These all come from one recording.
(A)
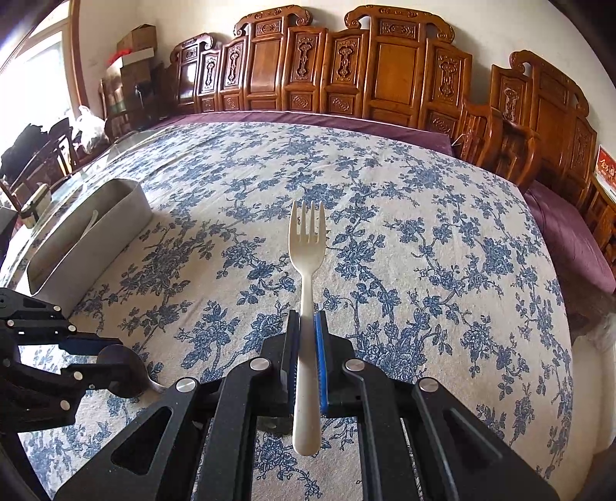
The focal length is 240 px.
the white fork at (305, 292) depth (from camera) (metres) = 0.134
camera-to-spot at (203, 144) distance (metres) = 0.451
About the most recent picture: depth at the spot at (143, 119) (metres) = 1.234
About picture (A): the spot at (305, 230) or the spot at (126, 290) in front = spot at (305, 230)
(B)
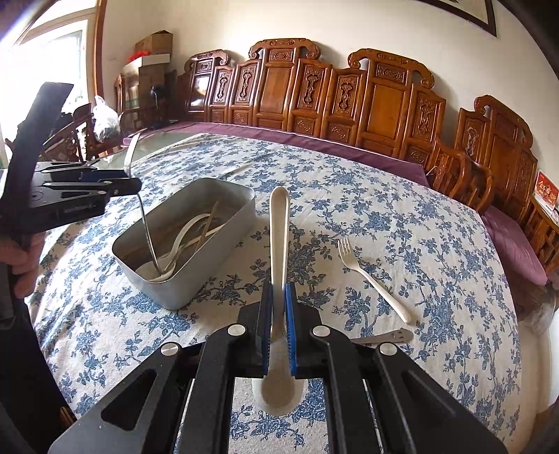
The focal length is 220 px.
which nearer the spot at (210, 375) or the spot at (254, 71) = spot at (210, 375)
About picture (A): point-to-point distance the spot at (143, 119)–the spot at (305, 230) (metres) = 1.935
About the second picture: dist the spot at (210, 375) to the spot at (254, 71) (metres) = 1.632
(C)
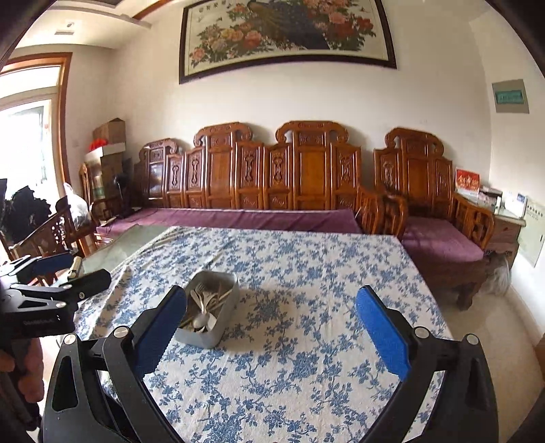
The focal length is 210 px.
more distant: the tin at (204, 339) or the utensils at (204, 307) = utensils
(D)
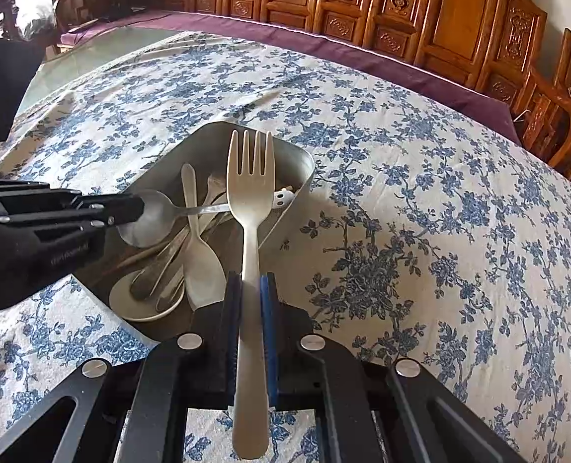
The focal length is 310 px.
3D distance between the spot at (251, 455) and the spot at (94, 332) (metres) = 0.183
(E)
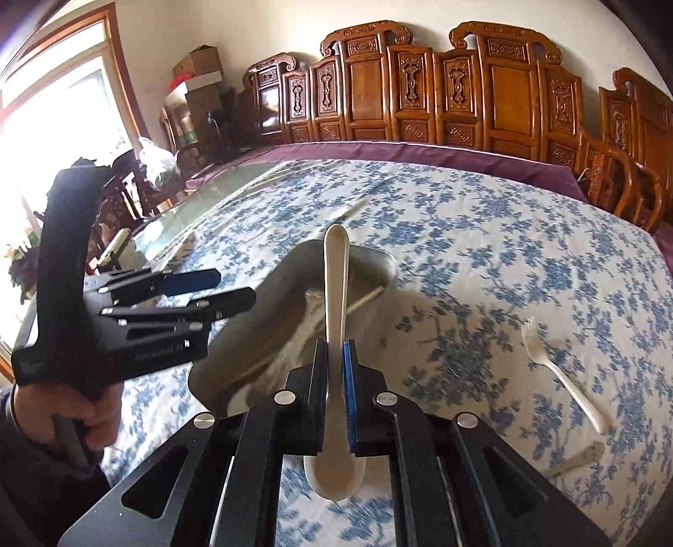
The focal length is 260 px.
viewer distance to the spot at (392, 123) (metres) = 1.051
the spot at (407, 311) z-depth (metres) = 0.263
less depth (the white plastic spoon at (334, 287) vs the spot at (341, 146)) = white plastic spoon at (334, 287)
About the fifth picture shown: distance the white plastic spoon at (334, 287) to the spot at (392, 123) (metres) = 1.230
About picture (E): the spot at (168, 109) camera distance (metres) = 1.276
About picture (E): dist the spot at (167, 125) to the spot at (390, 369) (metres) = 2.123
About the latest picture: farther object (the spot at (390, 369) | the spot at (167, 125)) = spot at (167, 125)
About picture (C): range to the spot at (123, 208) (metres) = 1.626
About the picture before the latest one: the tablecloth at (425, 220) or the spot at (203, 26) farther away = spot at (203, 26)
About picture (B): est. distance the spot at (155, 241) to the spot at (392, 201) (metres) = 0.479
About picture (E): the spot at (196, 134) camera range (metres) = 1.423
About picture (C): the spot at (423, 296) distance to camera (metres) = 0.448
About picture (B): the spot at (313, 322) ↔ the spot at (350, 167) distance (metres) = 0.555
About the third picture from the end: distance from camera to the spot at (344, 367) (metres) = 0.315
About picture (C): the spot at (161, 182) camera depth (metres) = 1.730
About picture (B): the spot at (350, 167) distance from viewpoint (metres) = 0.560
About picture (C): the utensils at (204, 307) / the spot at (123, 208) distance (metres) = 1.752
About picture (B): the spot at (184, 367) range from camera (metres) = 0.063
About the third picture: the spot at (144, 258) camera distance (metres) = 0.710
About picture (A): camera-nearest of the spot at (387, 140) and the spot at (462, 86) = spot at (387, 140)
